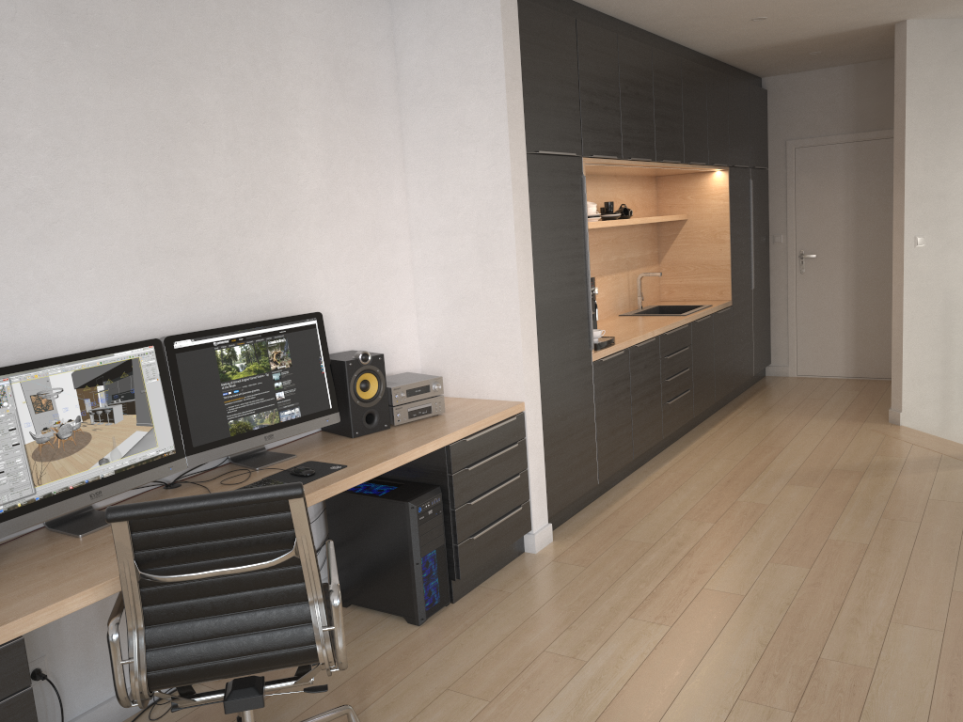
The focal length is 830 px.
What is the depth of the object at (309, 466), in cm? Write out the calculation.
Edge pixels: (253, 484), (346, 466)
Real span ≈ 34.0 cm
Span in the image = sqrt((346 - 253)^2 + (484 - 466)^2) = 95 px
Depth = focal length * real span / span in the image = 830 * 34.0 / 95 = 297.1 cm
